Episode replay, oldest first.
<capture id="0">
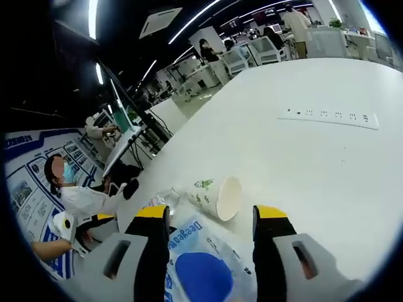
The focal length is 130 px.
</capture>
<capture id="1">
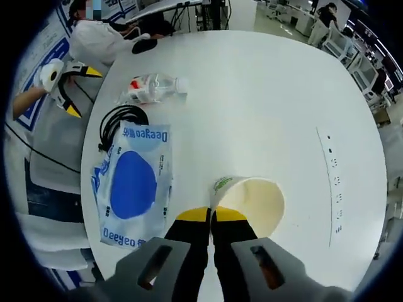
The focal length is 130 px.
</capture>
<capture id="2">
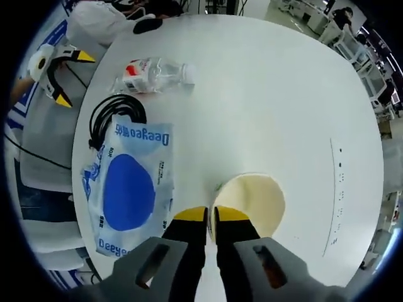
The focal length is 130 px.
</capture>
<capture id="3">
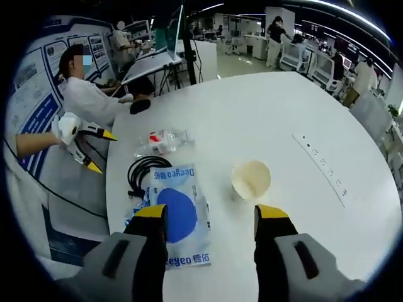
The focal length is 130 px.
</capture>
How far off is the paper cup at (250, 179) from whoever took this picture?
212 mm
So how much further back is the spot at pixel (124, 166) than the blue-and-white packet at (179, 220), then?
118 mm
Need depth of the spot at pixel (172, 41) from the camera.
447 mm
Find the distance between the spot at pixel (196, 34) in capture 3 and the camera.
3550 mm
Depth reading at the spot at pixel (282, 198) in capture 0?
178 mm
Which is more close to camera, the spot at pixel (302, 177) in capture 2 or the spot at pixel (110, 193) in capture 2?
the spot at pixel (110, 193) in capture 2
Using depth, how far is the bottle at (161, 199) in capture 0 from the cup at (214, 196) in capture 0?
139 mm
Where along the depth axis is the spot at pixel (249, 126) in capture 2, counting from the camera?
193 mm
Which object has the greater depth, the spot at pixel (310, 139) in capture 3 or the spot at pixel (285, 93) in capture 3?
the spot at pixel (285, 93) in capture 3
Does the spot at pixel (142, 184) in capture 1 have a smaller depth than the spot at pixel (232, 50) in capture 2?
yep
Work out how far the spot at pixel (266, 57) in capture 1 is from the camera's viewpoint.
297 mm
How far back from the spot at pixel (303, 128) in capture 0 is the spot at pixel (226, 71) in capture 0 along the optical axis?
2826 mm
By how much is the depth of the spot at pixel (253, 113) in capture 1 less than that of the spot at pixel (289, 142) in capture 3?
98 mm
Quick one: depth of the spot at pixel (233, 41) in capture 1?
328 mm
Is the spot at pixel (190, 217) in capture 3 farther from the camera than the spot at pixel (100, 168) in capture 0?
nope
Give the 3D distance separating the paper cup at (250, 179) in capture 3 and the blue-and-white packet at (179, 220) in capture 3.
146 mm
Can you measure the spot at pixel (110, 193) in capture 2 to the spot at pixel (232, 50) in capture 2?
341 mm
